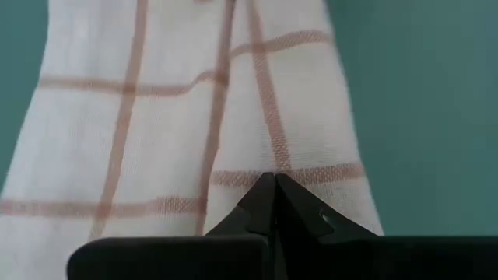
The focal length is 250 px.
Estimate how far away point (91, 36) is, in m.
0.151
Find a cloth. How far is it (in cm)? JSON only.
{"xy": [191, 100], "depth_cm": 14.1}
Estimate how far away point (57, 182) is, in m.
0.129
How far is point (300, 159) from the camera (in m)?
0.110
